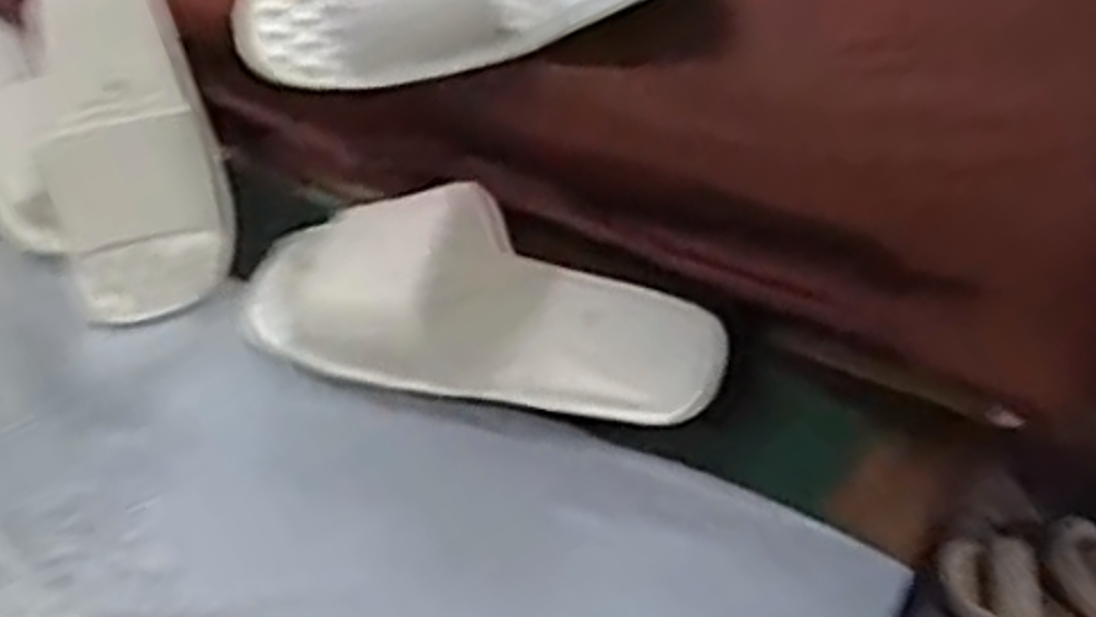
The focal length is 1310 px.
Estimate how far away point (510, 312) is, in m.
0.68
